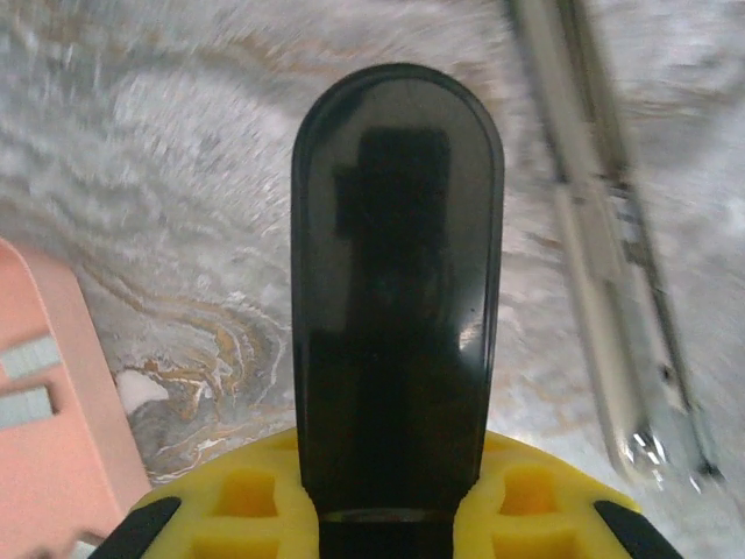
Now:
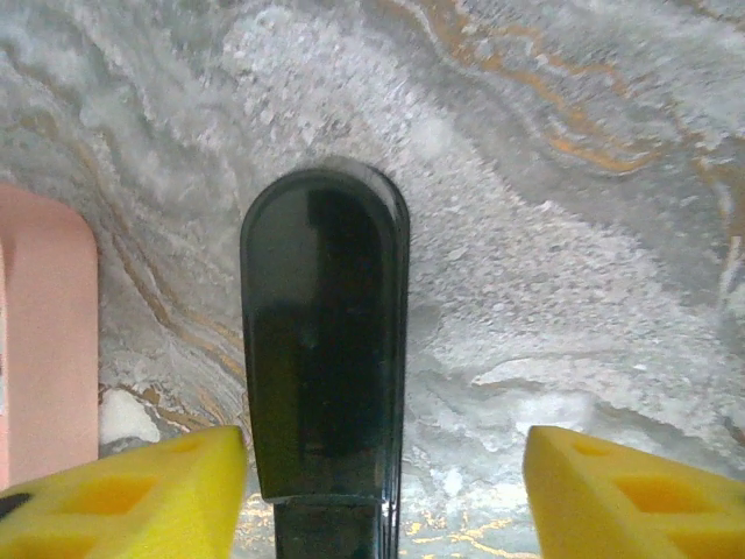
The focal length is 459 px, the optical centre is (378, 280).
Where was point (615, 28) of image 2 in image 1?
[360, 23]
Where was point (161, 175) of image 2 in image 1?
[103, 211]
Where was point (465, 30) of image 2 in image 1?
[269, 53]
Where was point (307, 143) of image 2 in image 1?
[196, 156]
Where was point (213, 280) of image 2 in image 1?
[165, 268]
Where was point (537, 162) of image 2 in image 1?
hidden
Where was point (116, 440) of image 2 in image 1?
[137, 408]
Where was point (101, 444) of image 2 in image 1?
[128, 415]
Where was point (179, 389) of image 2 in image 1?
[169, 353]
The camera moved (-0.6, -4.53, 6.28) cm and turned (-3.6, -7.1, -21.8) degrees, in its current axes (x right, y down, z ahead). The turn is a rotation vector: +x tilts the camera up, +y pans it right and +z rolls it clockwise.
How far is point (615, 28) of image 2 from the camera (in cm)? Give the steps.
Same point in image 1: (360, 23)
Lens distortion: small
Corrected for the turn = (360, 23) rotated by (3.6, 7.1, 21.8) degrees = (524, 3)
Shift in x = 524 - 615 = -91 px
Pixels from centre = 524 - 378 = 146 px
Depth = (focal length * move right - pixels from centre * move ahead) / shift = (459 * (-0.6) - 146 * 6.28) / (-91) = (-275.4 - 916.88) / (-91) = -1192.28 / (-91) = 13.1 cm
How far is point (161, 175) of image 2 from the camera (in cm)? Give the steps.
Same point in image 1: (103, 211)
Lens distortion: small
Corrected for the turn = (103, 211) rotated by (3.6, 7.1, 21.8) degrees = (218, 103)
Shift in y = 103 - 175 = -72 px
Pixels from centre = 103 - 280 = -177 px
Depth = (focal length * move down - pixels from centre * move ahead) / shift = (459 * (-4.53) - (-177) * 6.28) / (-72) = (-2079.27 - (-1111.56)) / (-72) = -967.71 / (-72) = 13.4 cm
